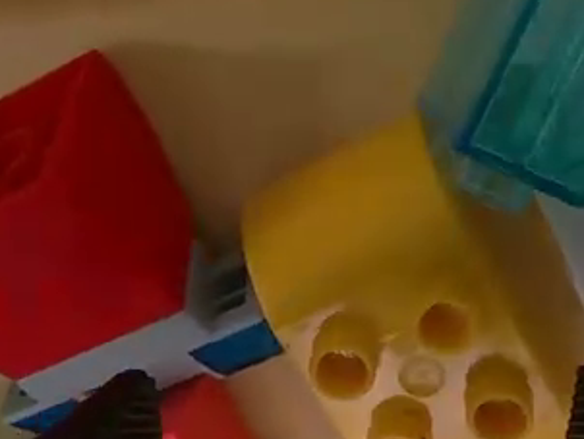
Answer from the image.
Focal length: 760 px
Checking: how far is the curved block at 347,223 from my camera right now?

approximately 10.9cm

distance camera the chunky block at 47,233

approximately 10.5cm

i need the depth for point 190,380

approximately 13.5cm

